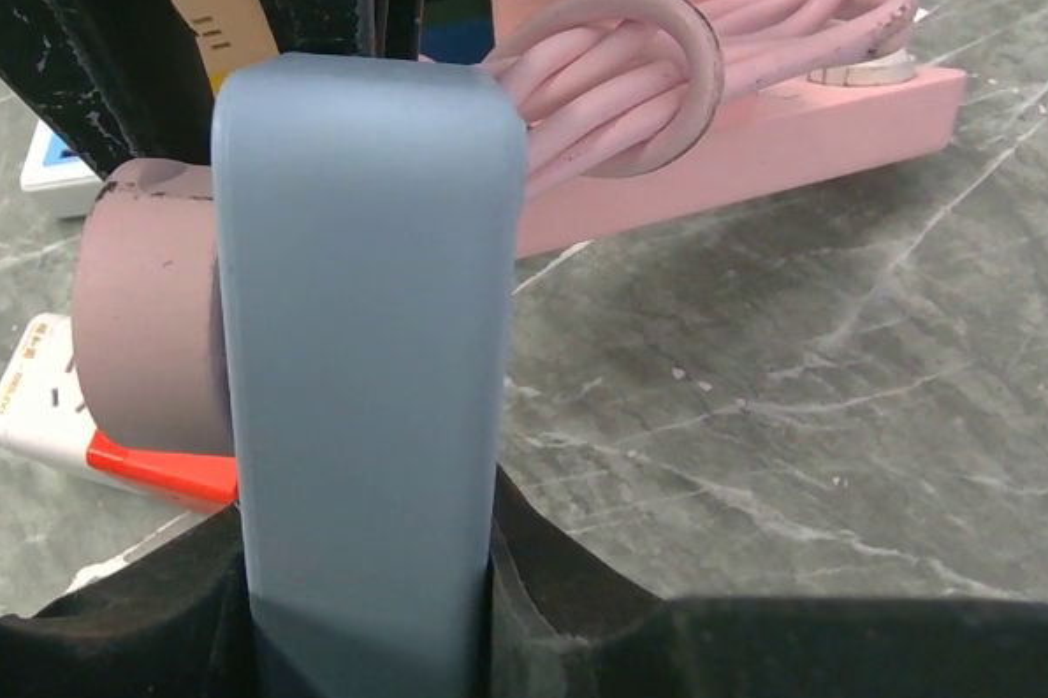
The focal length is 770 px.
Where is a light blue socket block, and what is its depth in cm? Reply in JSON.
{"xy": [363, 303], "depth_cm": 7.1}
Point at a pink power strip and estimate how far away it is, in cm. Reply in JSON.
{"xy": [749, 127], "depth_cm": 22.7}
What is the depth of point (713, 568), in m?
0.255
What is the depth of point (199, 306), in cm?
7.9
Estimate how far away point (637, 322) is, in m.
0.298
